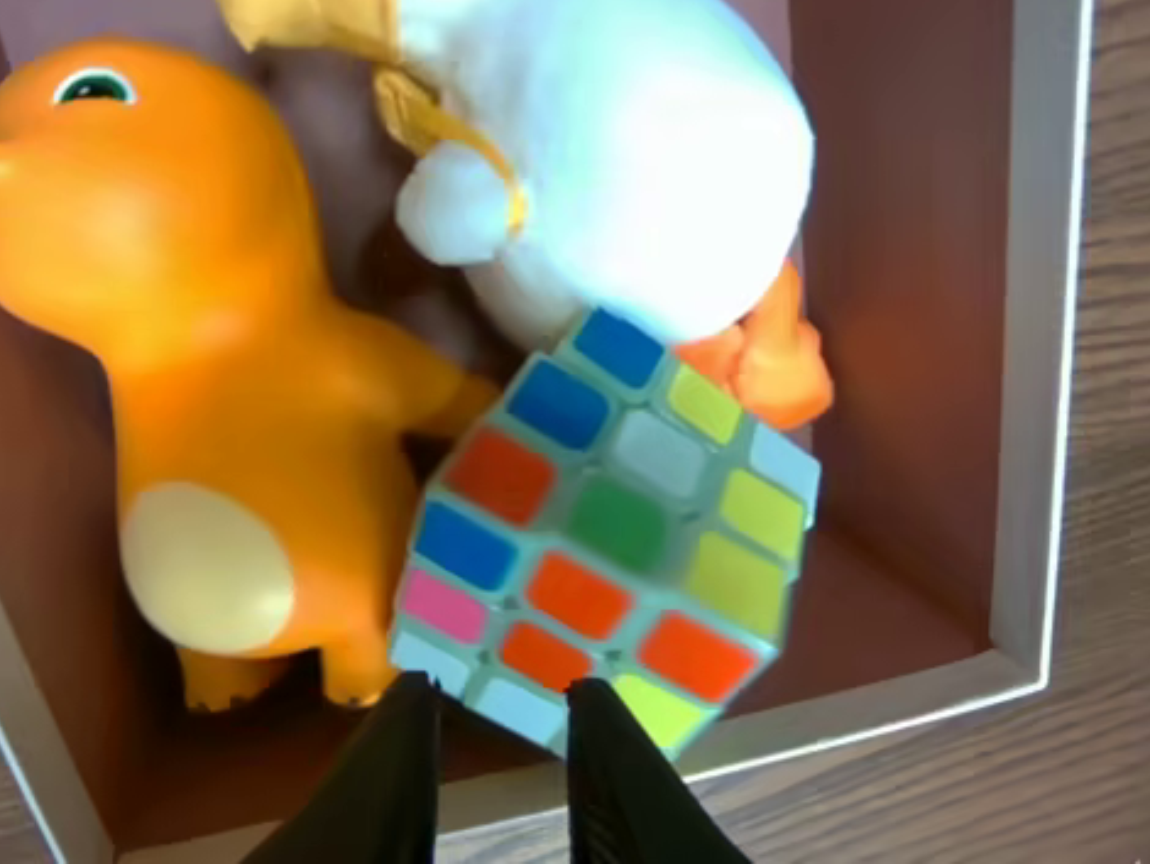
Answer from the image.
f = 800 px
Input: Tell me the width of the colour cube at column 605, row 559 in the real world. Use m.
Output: Approximately 0.063 m.
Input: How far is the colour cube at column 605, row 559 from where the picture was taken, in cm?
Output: Approximately 13.2 cm.
